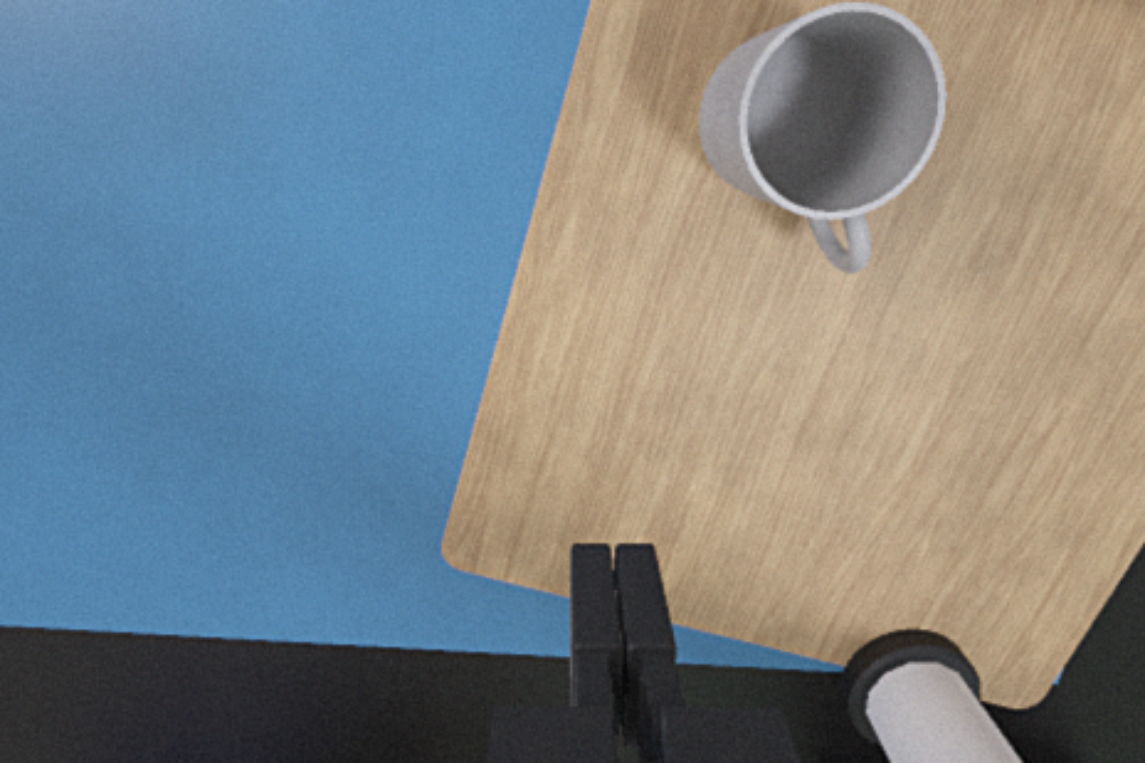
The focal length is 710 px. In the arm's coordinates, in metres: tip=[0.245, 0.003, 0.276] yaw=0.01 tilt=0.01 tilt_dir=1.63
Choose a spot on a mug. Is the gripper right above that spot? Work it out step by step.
Mug: at (827, 119)
Going straight down, the gripper lands at: (578, 278)
Gap right in the image: about 0.132 m
Gap up in the image: about 0.088 m
Image right, in the arm's axes = (cos(yaw), sin(yaw)) = (cos(0.01), sin(0.01)) = (1.000, 0.010)
Image up, in the arm's axes = (-sin(yaw), cos(yaw)) = (-0.010, 1.000)
Move = gap right * image right + gap up * image up = 0.132 * (1.000, 0.010) + 0.088 * (-0.010, 1.000) = (0.131, 0.089) m
New position = tip + move = (0.245, 0.003) + (0.131, 0.089) = (0.376, 0.092) m
Distance to move = sqrt(0.131^2 + 0.089^2) = 0.158 m
Lined up (within 0.02 m)? 0.158 >= 0.02, so no
